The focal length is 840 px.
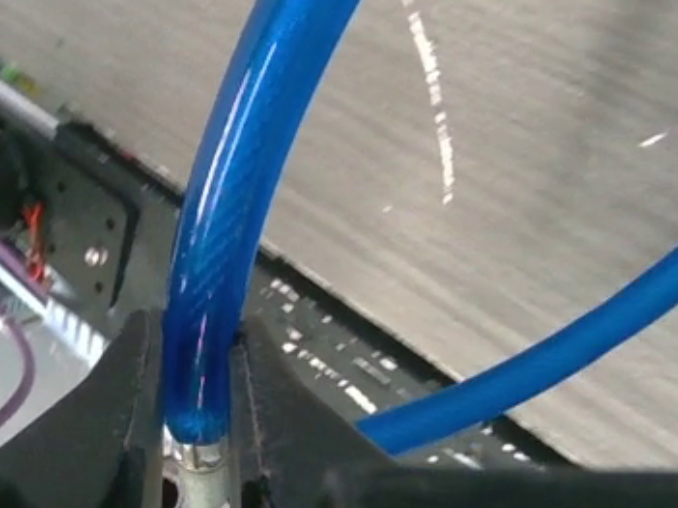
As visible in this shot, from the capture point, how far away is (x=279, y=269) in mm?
367

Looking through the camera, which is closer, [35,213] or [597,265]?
[597,265]

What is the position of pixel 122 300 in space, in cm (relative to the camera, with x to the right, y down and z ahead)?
(-11.4, 2.5, 43.0)

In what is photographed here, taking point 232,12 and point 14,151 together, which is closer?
point 232,12

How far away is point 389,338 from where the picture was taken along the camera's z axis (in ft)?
1.131

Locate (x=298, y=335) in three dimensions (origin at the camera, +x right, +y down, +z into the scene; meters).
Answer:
(-0.019, 0.036, 0.371)

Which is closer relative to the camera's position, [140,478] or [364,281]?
[140,478]

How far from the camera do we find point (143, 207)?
0.399 m

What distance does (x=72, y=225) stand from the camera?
1.398ft

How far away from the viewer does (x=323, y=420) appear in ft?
0.312

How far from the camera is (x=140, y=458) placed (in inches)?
3.37

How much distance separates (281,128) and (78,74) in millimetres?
327

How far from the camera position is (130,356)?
0.375 ft

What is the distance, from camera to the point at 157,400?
109mm

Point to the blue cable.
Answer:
[254, 124]

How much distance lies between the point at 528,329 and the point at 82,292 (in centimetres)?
24.4

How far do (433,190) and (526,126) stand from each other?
1.66 inches
